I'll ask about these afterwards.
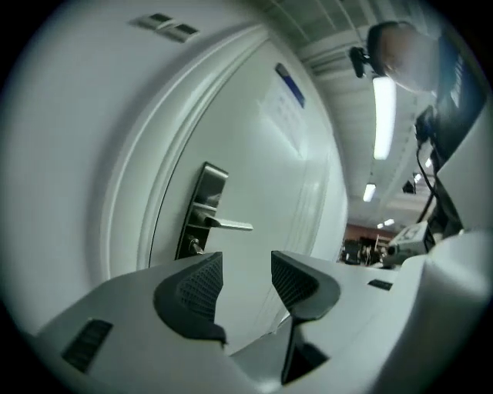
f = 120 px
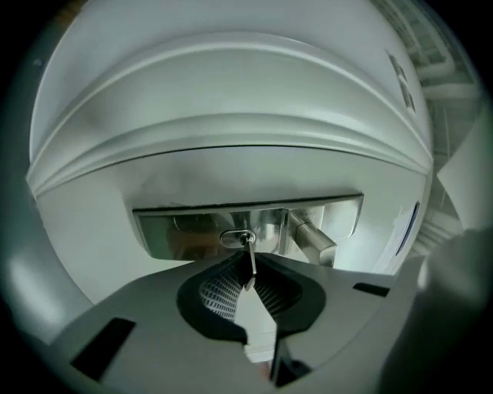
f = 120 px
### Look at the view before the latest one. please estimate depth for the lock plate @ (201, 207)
Approximately 11 inches

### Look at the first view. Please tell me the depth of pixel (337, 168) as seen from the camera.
Approximately 53 inches

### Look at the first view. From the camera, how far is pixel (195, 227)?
Approximately 10 inches

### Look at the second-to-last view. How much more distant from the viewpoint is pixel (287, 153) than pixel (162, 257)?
Approximately 11 inches

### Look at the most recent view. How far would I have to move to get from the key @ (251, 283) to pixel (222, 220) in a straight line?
Approximately 3 inches

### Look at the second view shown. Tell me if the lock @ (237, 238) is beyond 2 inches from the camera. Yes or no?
Yes

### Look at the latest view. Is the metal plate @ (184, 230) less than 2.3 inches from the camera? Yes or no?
No

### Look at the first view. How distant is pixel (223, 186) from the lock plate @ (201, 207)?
Approximately 3 inches

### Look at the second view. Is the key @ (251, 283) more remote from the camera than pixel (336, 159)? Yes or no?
No

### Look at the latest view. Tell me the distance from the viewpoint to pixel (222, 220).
Approximately 5 inches

